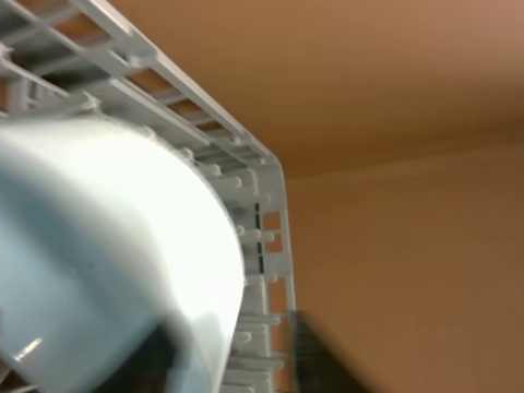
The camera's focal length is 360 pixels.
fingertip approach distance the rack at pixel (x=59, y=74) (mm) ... 189
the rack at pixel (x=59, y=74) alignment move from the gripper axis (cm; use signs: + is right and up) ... (-12.3, 4.6)
